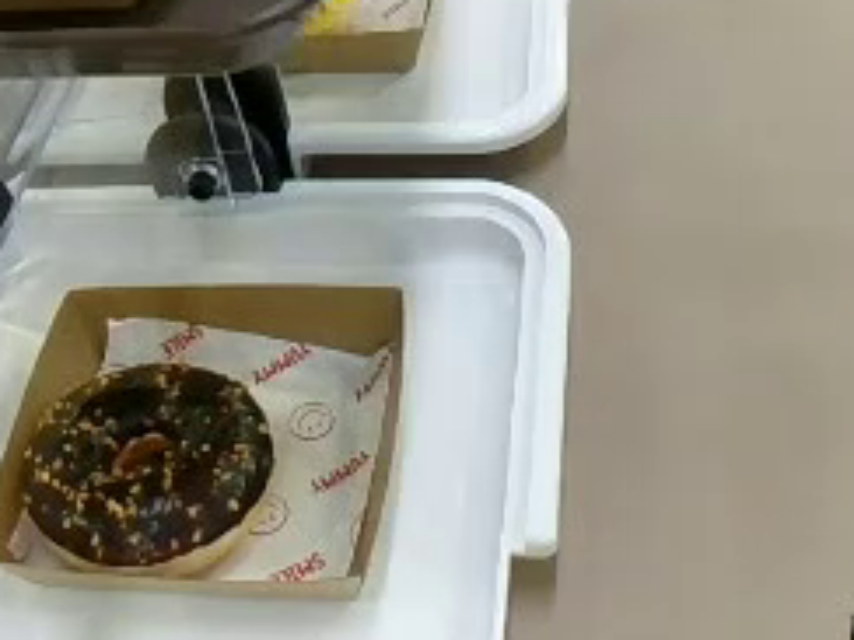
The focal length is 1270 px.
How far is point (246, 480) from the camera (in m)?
0.446
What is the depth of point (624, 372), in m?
0.497
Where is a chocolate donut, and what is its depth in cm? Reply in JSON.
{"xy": [152, 459], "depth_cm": 45.1}
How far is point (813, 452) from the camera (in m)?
0.461
